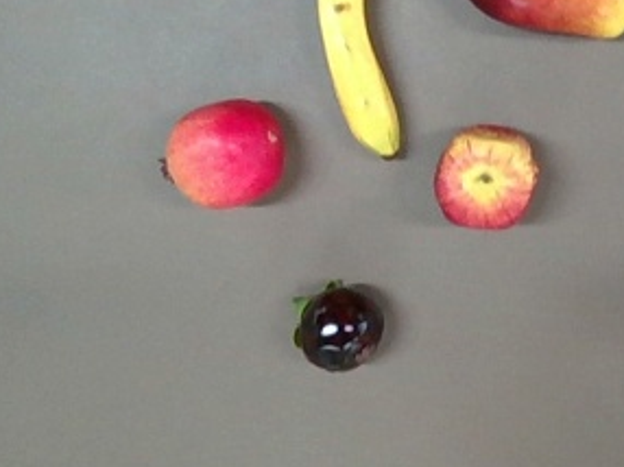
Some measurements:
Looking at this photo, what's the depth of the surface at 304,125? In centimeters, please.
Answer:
62.5 centimeters
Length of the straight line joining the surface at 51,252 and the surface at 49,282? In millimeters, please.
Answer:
25 millimeters
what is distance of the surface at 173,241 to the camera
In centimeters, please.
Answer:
66.7 centimeters
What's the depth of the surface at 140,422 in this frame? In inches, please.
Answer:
27.7 inches
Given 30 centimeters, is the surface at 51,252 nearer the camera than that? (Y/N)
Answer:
N
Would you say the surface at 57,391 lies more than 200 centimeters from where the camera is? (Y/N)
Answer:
N
